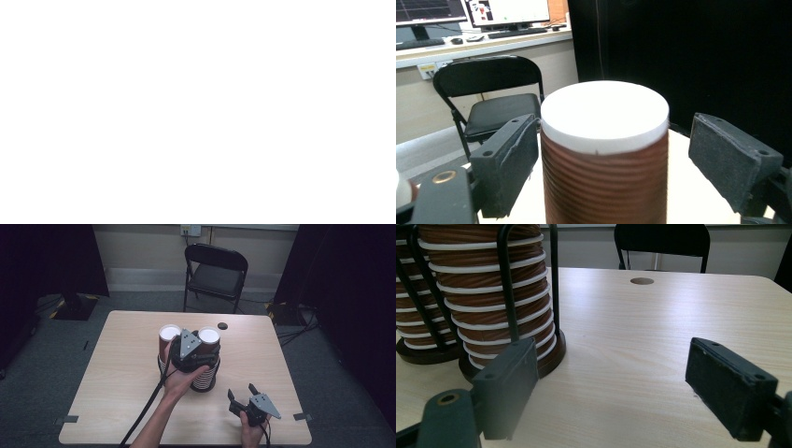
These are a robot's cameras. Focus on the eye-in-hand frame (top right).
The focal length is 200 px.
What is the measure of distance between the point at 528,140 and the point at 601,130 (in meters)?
0.03

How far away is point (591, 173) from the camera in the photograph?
8.9 cm

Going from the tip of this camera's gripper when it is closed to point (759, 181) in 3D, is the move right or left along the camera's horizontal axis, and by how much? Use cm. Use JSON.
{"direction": "right", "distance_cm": 4.4}

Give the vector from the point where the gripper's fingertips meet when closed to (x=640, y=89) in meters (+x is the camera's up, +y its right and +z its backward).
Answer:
(0.021, 0.018, -0.010)

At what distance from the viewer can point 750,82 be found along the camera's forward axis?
2.284ft

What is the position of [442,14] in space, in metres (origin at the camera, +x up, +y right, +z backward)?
(0.695, -1.080, -1.427)

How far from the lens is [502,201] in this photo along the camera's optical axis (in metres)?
0.07

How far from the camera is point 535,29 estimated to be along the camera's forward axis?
1.71m

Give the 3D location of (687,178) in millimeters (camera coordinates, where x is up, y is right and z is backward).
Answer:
(-125, 176, -379)

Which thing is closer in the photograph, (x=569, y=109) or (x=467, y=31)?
(x=569, y=109)

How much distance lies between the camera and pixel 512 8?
1626 mm

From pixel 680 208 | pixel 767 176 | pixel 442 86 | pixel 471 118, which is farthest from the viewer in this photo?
pixel 471 118

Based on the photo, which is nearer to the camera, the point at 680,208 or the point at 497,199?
the point at 497,199

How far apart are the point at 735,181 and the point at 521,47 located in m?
1.59

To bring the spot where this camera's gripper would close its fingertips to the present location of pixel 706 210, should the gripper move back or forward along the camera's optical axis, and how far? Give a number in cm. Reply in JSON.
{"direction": "forward", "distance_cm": 20.8}

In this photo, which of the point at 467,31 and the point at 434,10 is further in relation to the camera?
the point at 467,31

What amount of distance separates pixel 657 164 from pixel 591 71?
1.41m

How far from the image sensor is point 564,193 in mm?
98

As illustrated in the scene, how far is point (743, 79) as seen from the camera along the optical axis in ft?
2.33

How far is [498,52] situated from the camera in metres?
1.40

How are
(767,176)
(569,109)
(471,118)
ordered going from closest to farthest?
1. (767,176)
2. (569,109)
3. (471,118)

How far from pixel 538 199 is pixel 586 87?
0.29 metres

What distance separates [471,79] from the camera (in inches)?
34.63

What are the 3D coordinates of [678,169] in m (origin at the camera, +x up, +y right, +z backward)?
(-0.114, 0.168, -0.402)

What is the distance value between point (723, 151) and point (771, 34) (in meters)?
0.79

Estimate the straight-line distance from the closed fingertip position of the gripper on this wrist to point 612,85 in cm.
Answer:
3.1

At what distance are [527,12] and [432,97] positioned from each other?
97.4 centimetres
